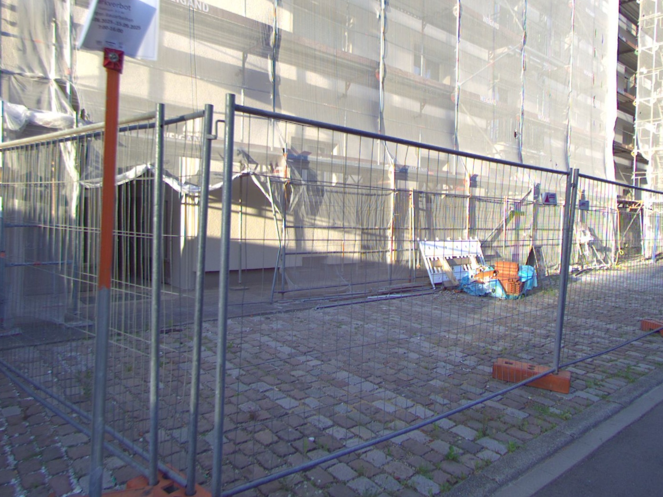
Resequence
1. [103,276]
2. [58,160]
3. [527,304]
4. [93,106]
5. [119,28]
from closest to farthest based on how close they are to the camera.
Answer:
1. [119,28]
2. [58,160]
3. [93,106]
4. [527,304]
5. [103,276]

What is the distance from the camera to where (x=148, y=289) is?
853 cm

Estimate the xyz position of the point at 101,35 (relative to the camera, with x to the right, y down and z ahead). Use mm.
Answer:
(-732, -653, 1478)

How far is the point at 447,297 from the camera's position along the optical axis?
867 cm

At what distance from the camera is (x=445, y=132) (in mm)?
13072

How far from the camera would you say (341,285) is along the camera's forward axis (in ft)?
29.5

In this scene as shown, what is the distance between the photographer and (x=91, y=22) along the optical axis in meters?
1.51

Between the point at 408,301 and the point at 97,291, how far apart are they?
210 inches

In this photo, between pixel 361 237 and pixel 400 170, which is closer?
pixel 400 170

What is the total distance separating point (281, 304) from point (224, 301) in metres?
0.95

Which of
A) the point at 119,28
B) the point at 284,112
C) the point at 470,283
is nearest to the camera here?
the point at 119,28

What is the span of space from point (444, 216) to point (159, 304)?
8545 millimetres

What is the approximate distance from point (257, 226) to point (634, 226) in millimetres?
19983

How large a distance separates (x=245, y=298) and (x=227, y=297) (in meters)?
0.30

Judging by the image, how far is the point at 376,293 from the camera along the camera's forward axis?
8.57 m

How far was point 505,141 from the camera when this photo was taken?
13984mm

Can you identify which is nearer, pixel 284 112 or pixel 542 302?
pixel 284 112

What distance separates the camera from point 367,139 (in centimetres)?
1121

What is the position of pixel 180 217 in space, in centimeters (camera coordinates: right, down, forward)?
(-286, -57, 893)

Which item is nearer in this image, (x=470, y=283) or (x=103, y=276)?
(x=470, y=283)

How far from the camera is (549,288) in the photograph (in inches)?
401

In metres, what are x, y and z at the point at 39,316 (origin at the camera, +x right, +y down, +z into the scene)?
(-3.62, 0.81, 5.89)

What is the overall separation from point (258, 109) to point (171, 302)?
18.9ft
